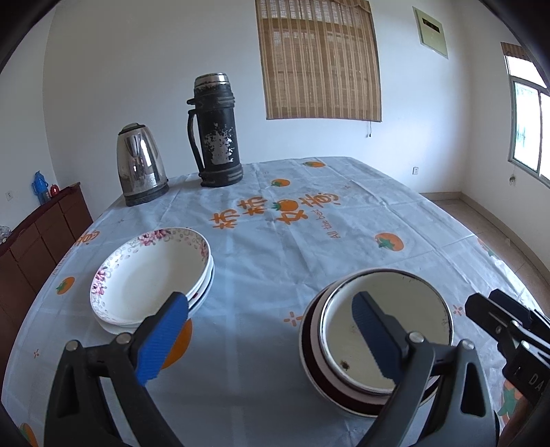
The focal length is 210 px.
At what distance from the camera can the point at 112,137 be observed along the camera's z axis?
1460 millimetres

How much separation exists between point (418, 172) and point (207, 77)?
2628 millimetres

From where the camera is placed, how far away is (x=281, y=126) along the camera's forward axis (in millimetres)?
1704

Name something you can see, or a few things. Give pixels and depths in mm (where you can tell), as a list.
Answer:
- dark wooden cabinet (34,237)
- black thermos (215,131): 504 mm
- steel kettle (139,165): 520 mm

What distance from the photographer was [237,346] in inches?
7.50

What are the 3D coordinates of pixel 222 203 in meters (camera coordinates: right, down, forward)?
(-0.109, -0.074, 0.482)

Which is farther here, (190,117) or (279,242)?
(190,117)

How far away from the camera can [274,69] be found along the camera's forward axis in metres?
1.431

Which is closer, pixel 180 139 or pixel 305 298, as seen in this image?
pixel 305 298

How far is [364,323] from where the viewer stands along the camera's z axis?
9.5cm

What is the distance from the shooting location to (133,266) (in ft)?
0.868

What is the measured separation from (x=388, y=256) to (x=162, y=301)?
1.050 ft

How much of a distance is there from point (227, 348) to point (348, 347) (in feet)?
0.384

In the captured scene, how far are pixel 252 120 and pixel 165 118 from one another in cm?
78.8

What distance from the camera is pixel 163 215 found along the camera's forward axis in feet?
1.519

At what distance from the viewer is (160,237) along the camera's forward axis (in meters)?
0.295

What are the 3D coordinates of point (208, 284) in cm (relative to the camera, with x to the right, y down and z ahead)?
(-6.6, 5.4, 22.0)

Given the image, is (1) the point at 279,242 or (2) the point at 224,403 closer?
(2) the point at 224,403
